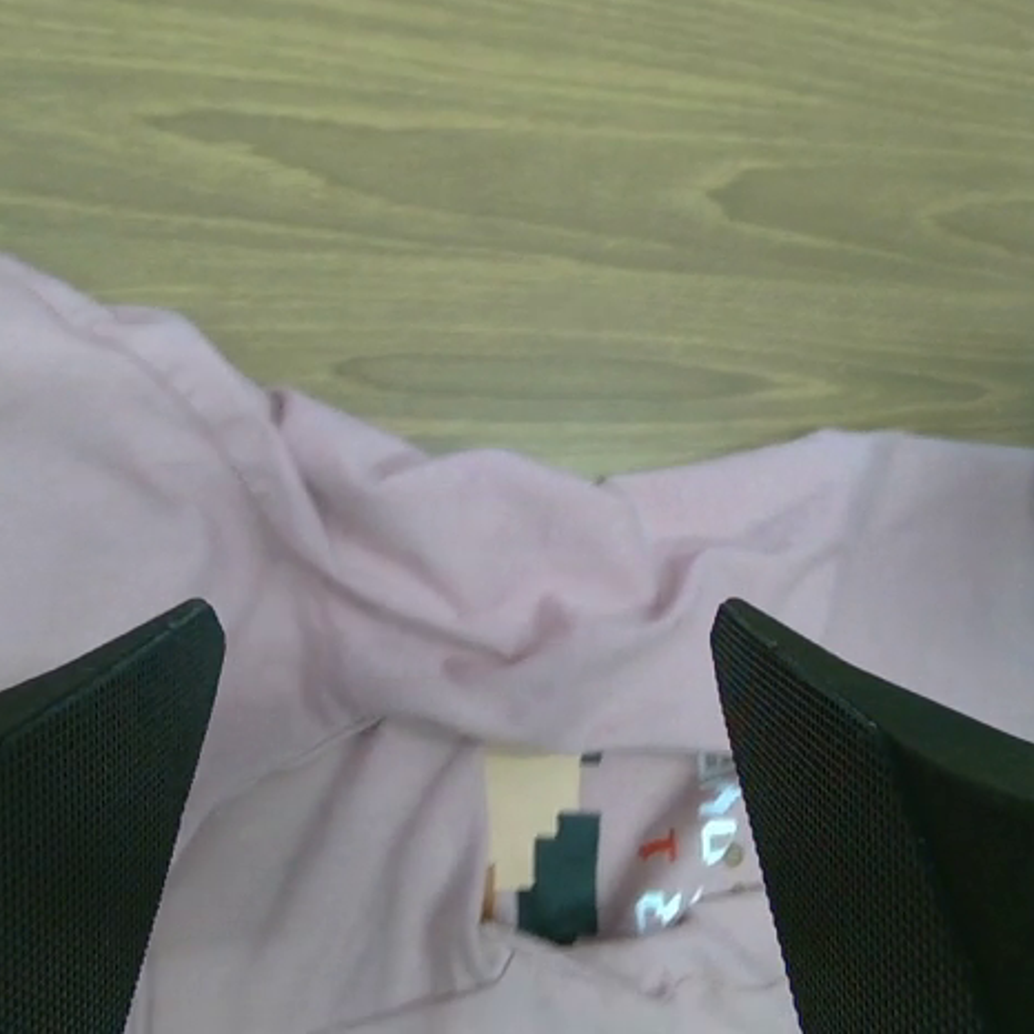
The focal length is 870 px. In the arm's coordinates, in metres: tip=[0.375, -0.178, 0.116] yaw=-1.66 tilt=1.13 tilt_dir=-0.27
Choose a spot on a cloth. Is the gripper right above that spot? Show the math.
Cloth: pixel (27, 467)
Spot straight below the gripper: (360, 650)
Error right in the image: about -0.081 m
Error up in the image: about 0.041 m
Image right, in the arm's axes = (cos(yaw), sin(yaw)) = (cos(-1.66), sin(-1.66)) = (-0.089, -0.996)
Image up, in the arm's axes = (-sin(yaw), cos(yaw)) = (0.996, -0.089)
Move = error right * image right + error up * image up = -0.081 * (-0.089, -0.996) + 0.041 * (0.996, -0.089) = (0.048, 0.077) m
New position = tip + move = (0.375, -0.178) + (0.048, 0.077) = (0.423, -0.101) m
Length of the move = sqrt(0.048^2 + 0.077^2) = 0.091 m
Lined up (within 0.02 m)? 0.091 >= 0.02, so no
